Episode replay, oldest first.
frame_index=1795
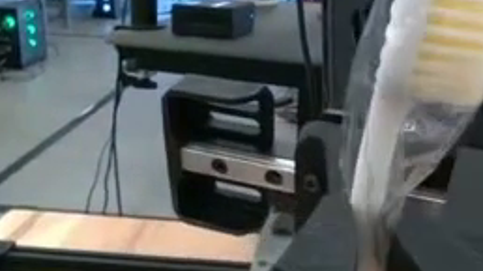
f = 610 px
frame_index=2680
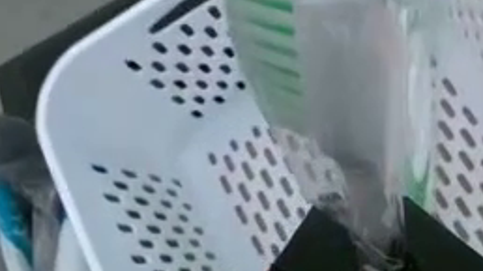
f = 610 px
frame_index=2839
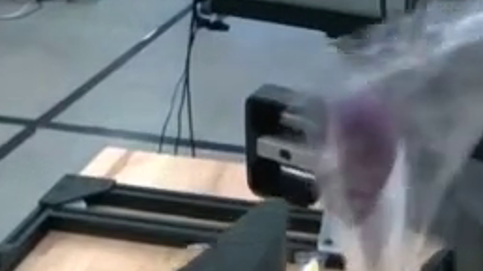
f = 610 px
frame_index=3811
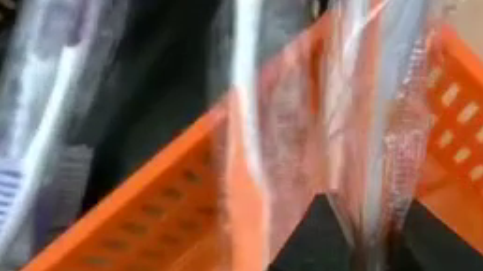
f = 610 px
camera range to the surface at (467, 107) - 16 cm
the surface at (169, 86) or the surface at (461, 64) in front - the surface at (461, 64)
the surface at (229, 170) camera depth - 15 cm
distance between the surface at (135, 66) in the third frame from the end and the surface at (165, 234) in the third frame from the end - 6 cm
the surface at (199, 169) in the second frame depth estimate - 26 cm
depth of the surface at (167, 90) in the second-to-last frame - 318 cm
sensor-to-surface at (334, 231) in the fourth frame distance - 9 cm
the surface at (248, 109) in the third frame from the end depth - 26 cm
